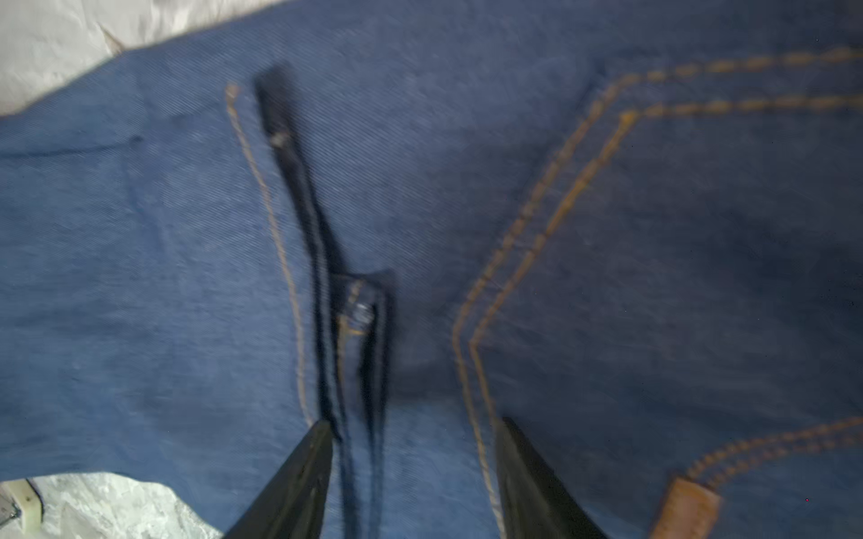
[request] in the cam frame, jaws up or down toward the denim at 411,193
[reply] up
